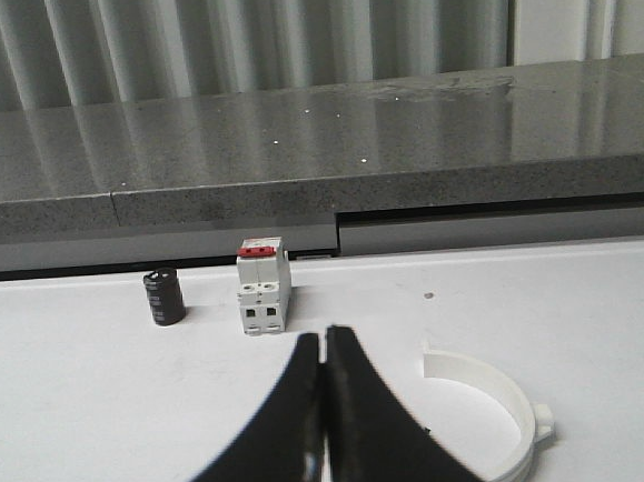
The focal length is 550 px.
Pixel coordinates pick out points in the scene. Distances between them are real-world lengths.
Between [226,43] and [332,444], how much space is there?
3.431ft

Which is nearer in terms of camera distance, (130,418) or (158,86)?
(130,418)

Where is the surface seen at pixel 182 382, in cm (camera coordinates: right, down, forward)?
(-10.8, 11.0, 43.3)

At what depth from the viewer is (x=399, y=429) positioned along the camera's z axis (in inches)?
3.03

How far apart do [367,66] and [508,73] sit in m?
0.251

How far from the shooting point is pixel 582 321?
0.450 metres

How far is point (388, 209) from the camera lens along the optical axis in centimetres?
55.9

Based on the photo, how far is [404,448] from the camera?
0.072 metres

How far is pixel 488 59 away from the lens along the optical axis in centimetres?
101.0

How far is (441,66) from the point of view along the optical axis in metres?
1.006

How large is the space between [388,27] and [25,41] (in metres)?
0.690

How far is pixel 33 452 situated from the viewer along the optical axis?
38.2 centimetres

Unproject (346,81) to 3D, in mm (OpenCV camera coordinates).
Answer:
(47, -309, 1052)

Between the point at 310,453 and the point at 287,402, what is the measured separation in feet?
0.044

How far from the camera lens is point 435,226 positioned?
1.896 ft

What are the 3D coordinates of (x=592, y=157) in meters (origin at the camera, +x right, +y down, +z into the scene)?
(0.257, -0.080, 0.523)

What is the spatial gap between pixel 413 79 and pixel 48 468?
850 mm

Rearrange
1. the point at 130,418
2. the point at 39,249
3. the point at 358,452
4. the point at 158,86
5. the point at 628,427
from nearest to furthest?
the point at 358,452 < the point at 628,427 < the point at 130,418 < the point at 39,249 < the point at 158,86

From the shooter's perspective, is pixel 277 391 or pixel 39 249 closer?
pixel 277 391

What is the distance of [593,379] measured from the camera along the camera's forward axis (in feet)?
1.277

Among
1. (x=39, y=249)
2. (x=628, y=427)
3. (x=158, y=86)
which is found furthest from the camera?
(x=158, y=86)

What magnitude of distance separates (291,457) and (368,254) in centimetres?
53.2

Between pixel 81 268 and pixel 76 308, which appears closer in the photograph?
pixel 76 308
